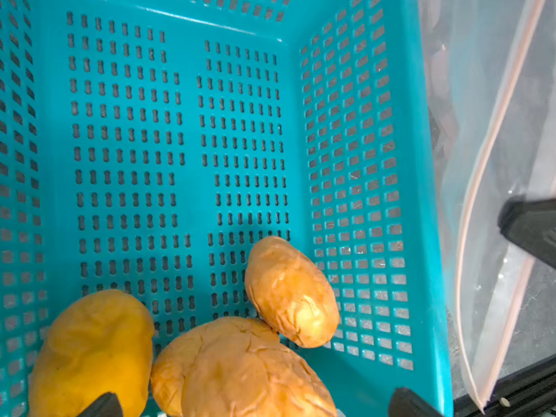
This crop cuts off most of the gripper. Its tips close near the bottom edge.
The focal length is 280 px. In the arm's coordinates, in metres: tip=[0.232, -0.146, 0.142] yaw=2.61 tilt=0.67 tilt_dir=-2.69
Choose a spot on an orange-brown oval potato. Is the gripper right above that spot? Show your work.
Orange-brown oval potato: at (175, 359)
Spot straight below the gripper: (212, 363)
Error right in the picture ≈ -0.013 m
Error up in the picture ≈ -0.006 m
Picture right, in the arm's axes = (cos(yaw), sin(yaw)) = (cos(2.61), sin(2.61)) = (-0.862, 0.507)
Picture up, in the arm's axes = (-sin(yaw), cos(yaw)) = (-0.507, -0.862)
Move = error right × picture right + error up × picture up = -0.013 × (-0.862, 0.507) + (-0.006) × (-0.507, -0.862) = (0.014, -0.001) m
Goal = tip + move = (0.232, -0.146) + (0.014, -0.001) = (0.246, -0.147) m
Distance to move = √(0.014² + (-0.001)²) = 0.014 m
Lined up (within 0.02 m)? 0.014 < 0.02, so yes
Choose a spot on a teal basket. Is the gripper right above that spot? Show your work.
Teal basket: at (88, 143)
Spot straight below the gripper: (212, 363)
Error right in the picture ≈ -0.068 m
Error up in the picture ≈ 0.129 m
Picture right, in the arm's axes = (cos(yaw), sin(yaw)) = (cos(2.61), sin(2.61)) = (-0.862, 0.507)
Picture up, in the arm's axes = (-sin(yaw), cos(yaw)) = (-0.507, -0.862)
Move = error right × picture right + error up × picture up = -0.068 × (-0.862, 0.507) + 0.129 × (-0.507, -0.862) = (-0.007, -0.146) m
Goal = tip + move = (0.232, -0.146) + (-0.007, -0.146) = (0.225, -0.292) m
Distance to move = √((-0.007)² + (-0.146)²) = 0.146 m
Lined up (within 0.02 m)? 0.146 ≥ 0.02, so no
